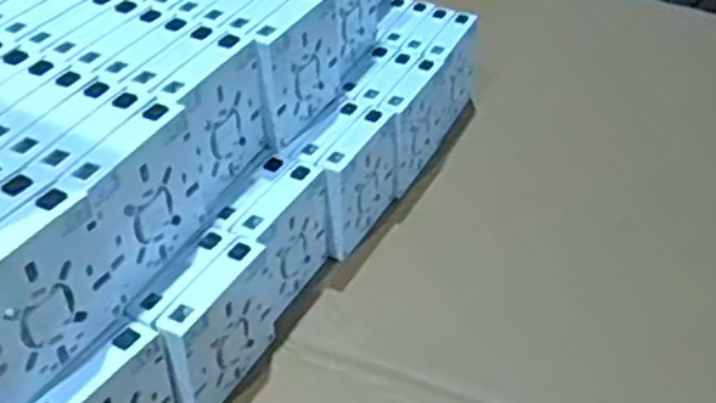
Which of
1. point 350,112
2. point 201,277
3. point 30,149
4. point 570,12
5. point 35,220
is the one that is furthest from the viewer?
point 570,12

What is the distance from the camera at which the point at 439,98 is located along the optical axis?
70.0cm

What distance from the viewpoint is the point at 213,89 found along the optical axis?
507mm

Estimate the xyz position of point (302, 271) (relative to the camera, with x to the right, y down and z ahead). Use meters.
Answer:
(-0.040, 0.051, 0.591)

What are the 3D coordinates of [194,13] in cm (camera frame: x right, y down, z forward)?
(-10.9, -12.5, 55.9)

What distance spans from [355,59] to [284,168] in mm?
142

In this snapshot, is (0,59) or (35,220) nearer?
(35,220)

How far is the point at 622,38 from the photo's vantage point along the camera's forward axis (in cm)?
99.1

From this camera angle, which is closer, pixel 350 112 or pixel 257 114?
pixel 257 114

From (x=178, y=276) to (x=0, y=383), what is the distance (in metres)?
0.121

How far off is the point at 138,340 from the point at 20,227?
0.311ft

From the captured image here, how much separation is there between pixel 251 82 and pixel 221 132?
0.041m

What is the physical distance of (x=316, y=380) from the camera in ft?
1.727

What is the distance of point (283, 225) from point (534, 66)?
663 millimetres

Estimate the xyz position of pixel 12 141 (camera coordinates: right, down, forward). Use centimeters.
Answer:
(-18.1, -3.1, 44.1)

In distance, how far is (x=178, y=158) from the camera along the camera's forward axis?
1.573 ft

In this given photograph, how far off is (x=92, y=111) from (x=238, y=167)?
0.118m

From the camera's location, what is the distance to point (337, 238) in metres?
0.609

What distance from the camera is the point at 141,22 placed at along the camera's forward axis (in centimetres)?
54.4

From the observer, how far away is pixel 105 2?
565 millimetres

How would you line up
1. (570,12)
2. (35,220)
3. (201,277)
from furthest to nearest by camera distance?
(570,12) → (201,277) → (35,220)

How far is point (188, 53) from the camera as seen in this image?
0.516 m

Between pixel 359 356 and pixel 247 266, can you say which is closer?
pixel 247 266
